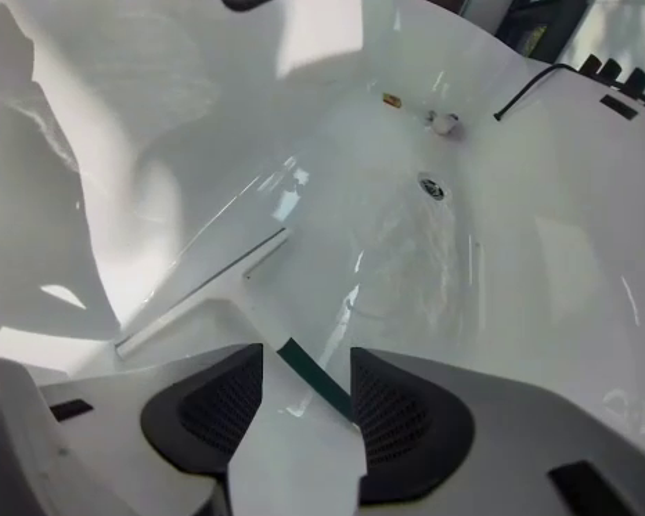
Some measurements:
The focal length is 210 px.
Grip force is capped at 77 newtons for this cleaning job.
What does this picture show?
A gripper with two black textured fingers is over a glossy white tub, with a white and green squeegee-like tool between the fingers.
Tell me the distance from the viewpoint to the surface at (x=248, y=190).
I'd estimate 0.314 metres.
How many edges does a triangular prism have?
Nine edges.
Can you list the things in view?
There is a white tub, a drain, a squeegee-like tool, two black gripper fingers, a black cable and a small orange-brown item.
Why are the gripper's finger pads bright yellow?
They aren't yellow; they're black.
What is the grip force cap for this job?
The grip force is capped at 77 newtons.
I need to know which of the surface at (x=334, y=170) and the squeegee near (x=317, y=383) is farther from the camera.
That would be the surface at (x=334, y=170).
